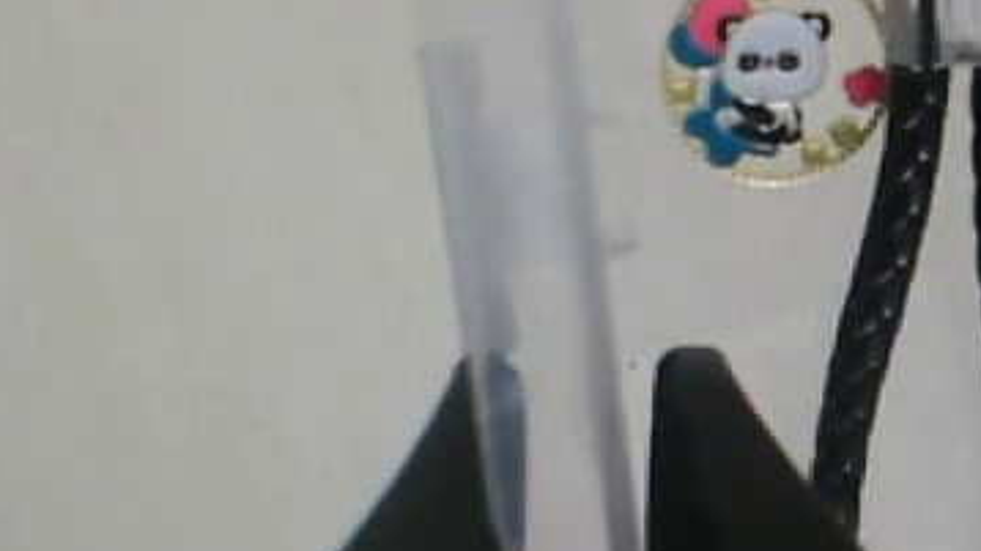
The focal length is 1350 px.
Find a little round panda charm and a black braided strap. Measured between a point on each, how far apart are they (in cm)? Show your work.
Little round panda charm: pixel (779, 75), depth ≈ 14.4 cm
Black braided strap: pixel (941, 313), depth ≈ 24.1 cm
Difference across the image ≈ 5.9 cm
Depth difference = 24.1 - 14.4 = 9.7 cm
Straight-line distance = √(difference across the image² + depth difference²) = √(5.9² + 9.7²) = 11.4 cm
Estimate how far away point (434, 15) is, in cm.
22.7
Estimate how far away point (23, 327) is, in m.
0.23
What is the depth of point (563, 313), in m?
0.23
